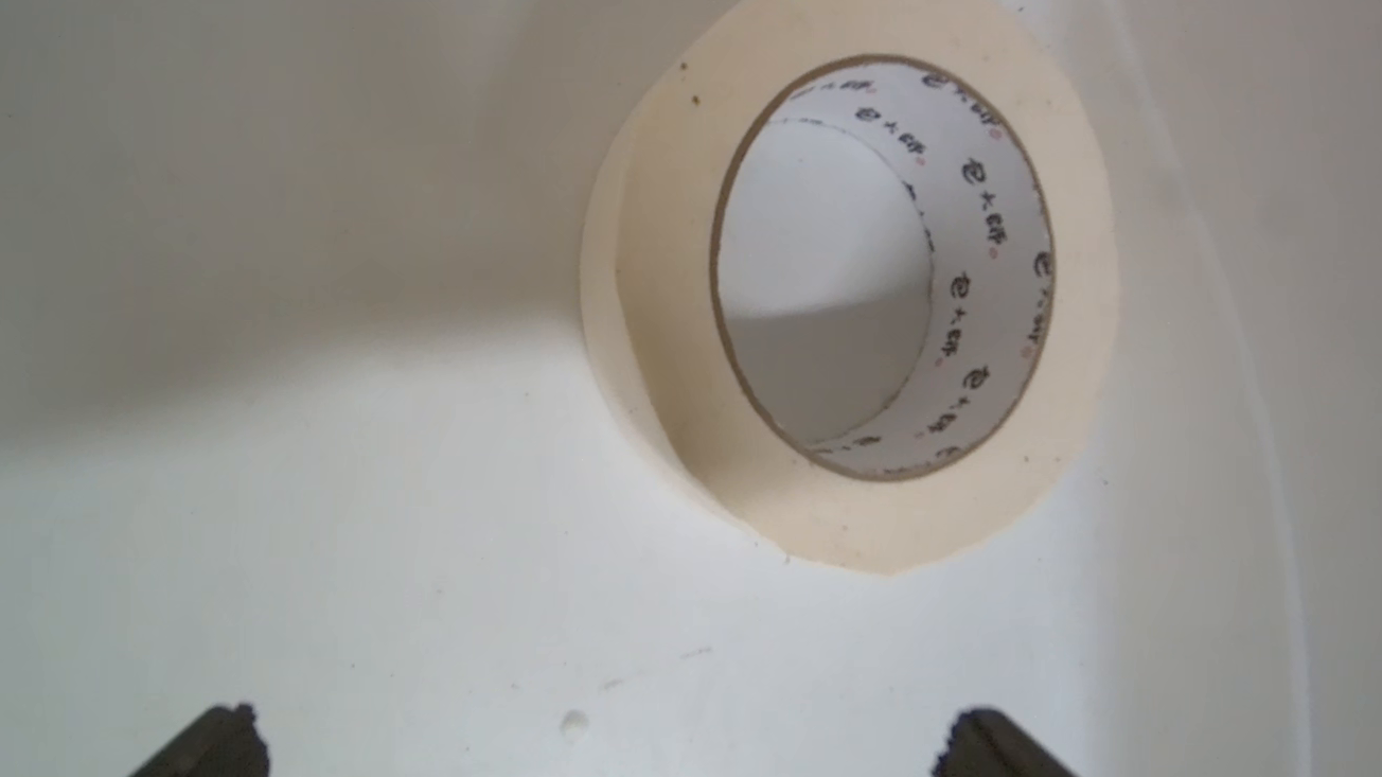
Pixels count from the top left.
> Does the cream roll located at (x=857, y=526) surpass 0.2m in width?
1: No 2: Yes
1: No
